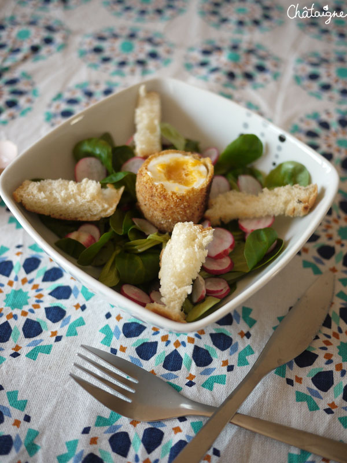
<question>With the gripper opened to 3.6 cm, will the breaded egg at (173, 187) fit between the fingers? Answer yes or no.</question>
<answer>No</answer>
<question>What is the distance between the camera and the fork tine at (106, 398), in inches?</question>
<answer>~12.3 in</answer>
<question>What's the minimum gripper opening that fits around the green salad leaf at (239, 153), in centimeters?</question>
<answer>~1.9 cm</answer>
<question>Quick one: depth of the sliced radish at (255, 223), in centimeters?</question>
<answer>~37.4 cm</answer>
